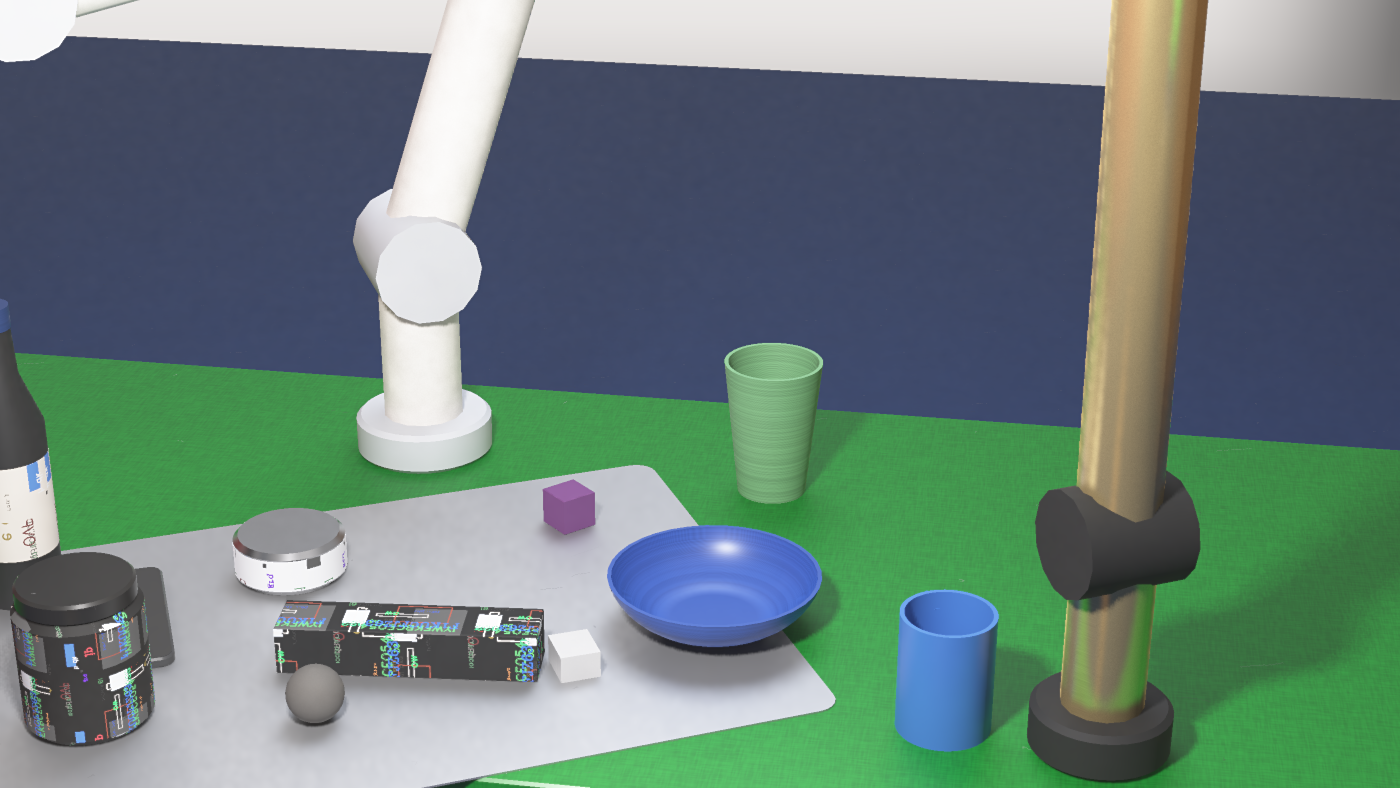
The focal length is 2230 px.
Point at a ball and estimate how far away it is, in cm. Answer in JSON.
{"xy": [315, 693], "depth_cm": 149.2}
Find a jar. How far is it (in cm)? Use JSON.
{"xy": [82, 648], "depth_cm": 145.3}
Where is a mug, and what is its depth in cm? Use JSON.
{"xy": [946, 670], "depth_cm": 146.4}
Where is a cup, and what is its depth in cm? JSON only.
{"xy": [772, 418], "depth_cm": 178.8}
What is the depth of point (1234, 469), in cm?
189.2
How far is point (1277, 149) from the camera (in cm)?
543.2
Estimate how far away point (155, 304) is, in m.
4.447
